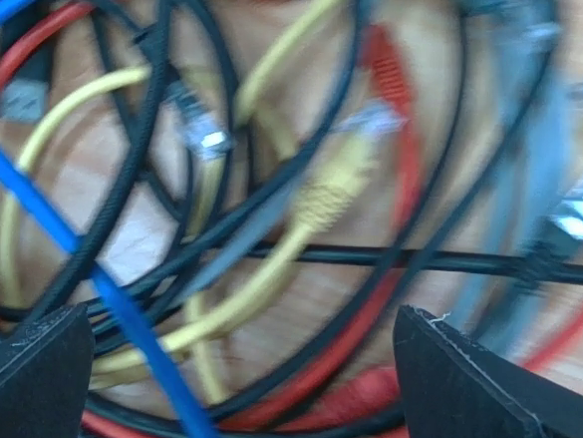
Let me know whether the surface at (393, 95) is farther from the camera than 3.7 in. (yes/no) Yes.
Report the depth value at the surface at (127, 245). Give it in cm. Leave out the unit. 23.4
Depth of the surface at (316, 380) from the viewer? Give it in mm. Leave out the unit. 207
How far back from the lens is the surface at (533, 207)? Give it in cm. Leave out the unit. 21.5
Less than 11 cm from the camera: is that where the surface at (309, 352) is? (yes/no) No.
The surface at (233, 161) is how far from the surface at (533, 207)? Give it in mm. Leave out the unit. 99
